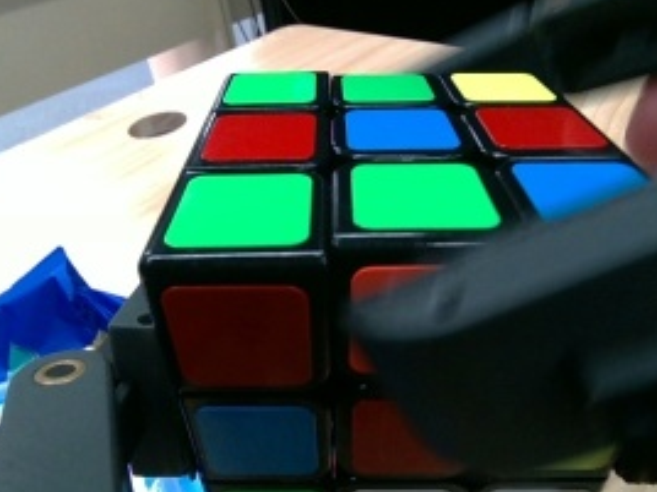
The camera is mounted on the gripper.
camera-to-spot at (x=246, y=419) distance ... 7cm.
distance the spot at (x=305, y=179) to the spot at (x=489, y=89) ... 5cm.
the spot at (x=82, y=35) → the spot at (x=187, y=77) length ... 120cm.
